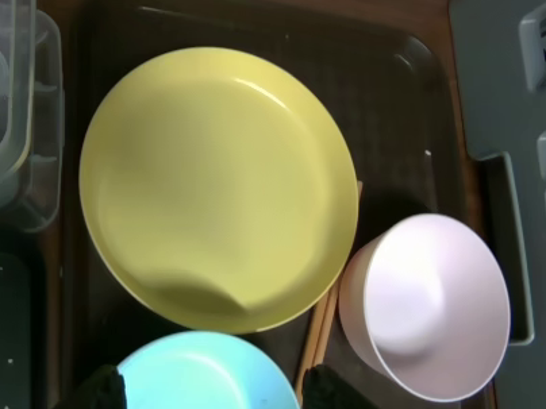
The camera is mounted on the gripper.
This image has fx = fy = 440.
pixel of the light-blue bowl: (202, 386)
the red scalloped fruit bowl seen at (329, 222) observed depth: Can't see any red scalloped fruit bowl.
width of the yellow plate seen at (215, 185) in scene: 185 millimetres.
